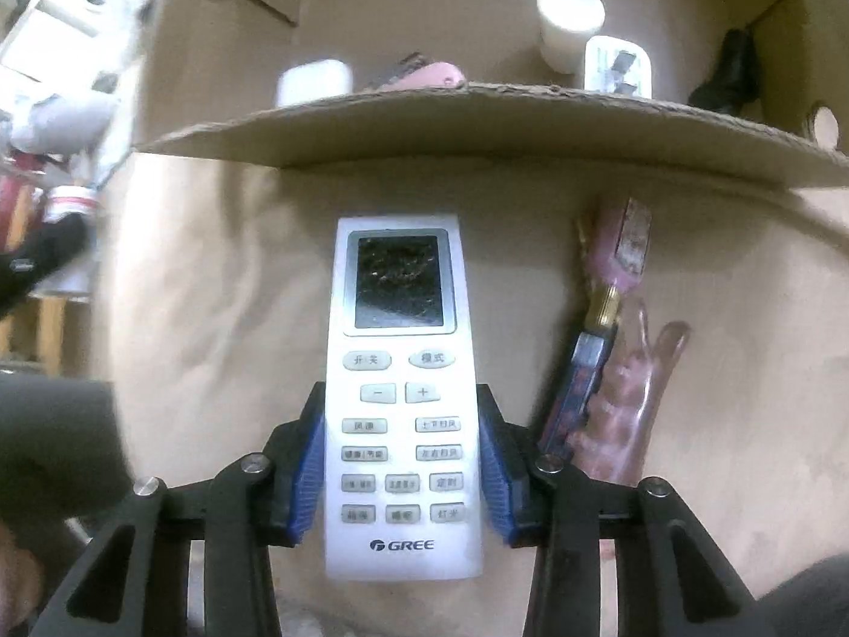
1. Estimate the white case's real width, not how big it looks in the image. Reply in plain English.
The estimated width of the white case is 4 cm.
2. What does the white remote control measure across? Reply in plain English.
The physical width of the white remote control comes out to 4 cm.
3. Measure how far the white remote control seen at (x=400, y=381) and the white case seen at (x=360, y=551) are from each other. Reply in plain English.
Straight-line distance, the white remote control seen at (x=400, y=381) to the white case seen at (x=360, y=551): 5 cm.
